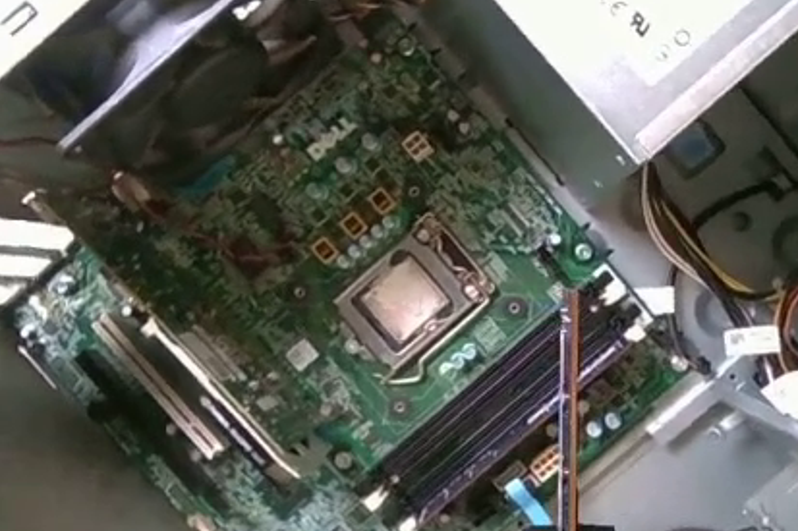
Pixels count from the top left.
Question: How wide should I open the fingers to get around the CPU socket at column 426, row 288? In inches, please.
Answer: About 2.6 in.

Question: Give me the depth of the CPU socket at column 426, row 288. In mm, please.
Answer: About 371 mm.

